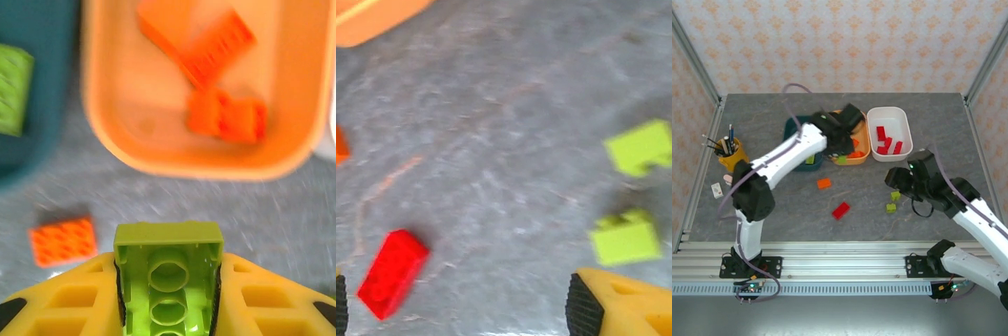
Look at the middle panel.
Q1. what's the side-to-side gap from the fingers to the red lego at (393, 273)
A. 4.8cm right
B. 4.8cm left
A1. B.

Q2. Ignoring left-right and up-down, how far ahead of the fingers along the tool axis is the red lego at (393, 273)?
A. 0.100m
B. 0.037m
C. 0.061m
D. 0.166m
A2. D.

